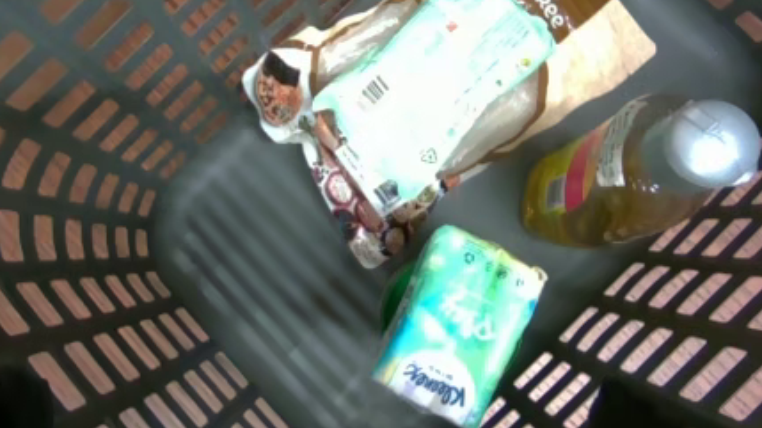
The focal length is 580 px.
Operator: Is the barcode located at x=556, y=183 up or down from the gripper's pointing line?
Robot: Go down.
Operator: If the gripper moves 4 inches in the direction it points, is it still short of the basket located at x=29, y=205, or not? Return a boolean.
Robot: true
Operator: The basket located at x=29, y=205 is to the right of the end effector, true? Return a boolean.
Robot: false
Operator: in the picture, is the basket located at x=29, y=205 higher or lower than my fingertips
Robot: In the picture, the basket located at x=29, y=205 appears higher than the fingertips.
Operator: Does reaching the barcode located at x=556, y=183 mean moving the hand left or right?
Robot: Pretty sure it's right.
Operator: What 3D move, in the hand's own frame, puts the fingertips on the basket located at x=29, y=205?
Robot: Shift 0.125 meters left, 0.044 meters down and 0.156 meters forward.
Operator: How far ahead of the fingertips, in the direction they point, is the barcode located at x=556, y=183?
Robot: About 0.200 meters, forward only.
